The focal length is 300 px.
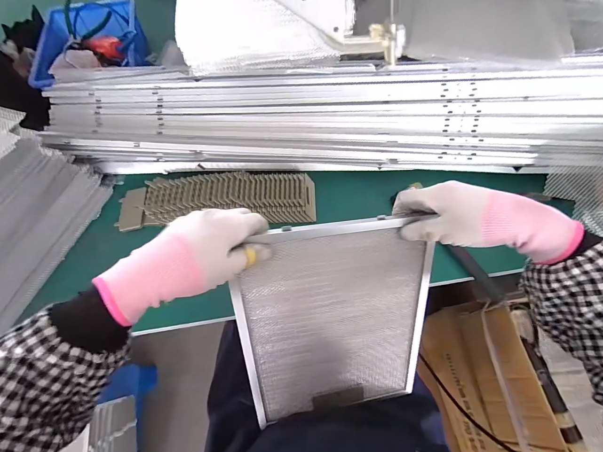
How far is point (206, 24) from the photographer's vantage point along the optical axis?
1.483ft

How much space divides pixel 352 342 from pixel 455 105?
1.486 feet

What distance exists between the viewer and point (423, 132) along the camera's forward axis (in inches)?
21.66

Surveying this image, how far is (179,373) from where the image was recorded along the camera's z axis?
3.827ft

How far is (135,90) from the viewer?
0.531m

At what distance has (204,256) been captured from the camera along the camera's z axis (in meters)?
0.263

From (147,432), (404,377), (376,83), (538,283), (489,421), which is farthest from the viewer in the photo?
(147,432)

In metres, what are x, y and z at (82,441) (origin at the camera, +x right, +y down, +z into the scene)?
(-0.524, 0.517, 0.709)

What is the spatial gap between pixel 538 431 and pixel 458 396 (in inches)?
9.50

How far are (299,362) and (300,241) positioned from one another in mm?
215

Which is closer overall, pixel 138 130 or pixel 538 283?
pixel 538 283

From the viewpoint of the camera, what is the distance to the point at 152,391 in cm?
112.6

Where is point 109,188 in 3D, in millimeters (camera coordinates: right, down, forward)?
(-370, -72, 572)

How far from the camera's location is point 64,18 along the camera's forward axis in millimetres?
725

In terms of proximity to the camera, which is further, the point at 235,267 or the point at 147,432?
the point at 147,432

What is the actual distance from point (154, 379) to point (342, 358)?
3.336ft

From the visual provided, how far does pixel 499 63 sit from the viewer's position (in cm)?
53.1

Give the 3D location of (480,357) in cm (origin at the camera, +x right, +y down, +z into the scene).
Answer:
(38.8, 28.6, 64.2)

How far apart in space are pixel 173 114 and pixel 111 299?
0.423 m

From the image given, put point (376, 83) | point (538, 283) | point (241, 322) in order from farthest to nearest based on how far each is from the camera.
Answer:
point (376, 83), point (241, 322), point (538, 283)

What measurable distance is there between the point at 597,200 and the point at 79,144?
894mm

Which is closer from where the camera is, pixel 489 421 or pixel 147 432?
pixel 489 421

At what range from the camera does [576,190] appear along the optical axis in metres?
0.547
